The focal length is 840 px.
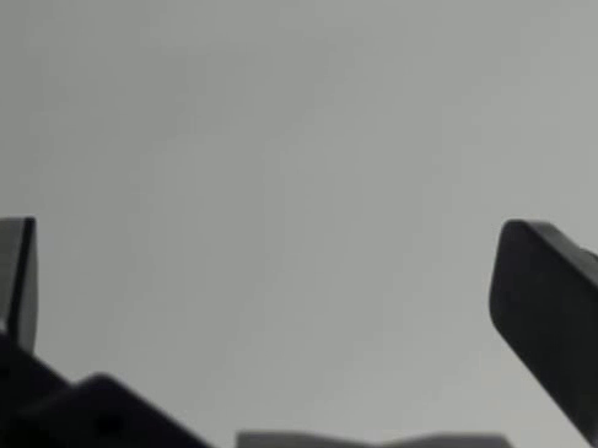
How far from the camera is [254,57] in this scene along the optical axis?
30.9cm

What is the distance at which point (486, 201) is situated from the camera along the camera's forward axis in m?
0.317

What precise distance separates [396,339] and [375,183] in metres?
0.054

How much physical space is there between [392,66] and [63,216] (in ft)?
0.428

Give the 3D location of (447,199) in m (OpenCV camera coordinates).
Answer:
(0.050, -0.009, 0.314)

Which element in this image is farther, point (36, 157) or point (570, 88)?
point (570, 88)

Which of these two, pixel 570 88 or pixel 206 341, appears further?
pixel 570 88

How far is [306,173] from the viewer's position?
307mm

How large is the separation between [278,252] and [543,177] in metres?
0.096

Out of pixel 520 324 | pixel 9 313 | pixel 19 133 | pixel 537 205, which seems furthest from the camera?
pixel 537 205

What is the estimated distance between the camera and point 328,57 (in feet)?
1.026

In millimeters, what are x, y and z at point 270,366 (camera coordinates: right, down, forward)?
(-11, 48, 298)

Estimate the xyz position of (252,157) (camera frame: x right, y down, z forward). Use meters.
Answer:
(-0.017, -0.024, 0.304)

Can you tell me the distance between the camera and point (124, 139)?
0.974ft

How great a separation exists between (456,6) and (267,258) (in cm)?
11.6

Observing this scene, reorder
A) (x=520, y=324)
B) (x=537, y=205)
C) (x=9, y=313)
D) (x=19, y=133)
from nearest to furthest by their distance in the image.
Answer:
(x=9, y=313) < (x=520, y=324) < (x=19, y=133) < (x=537, y=205)

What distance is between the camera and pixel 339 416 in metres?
0.301

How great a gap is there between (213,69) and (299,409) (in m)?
0.122

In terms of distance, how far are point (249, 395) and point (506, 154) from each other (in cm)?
12.4

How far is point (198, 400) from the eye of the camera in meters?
0.292

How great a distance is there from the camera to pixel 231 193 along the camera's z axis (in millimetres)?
302

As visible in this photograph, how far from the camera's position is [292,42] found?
311mm

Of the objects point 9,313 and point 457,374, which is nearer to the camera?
point 9,313
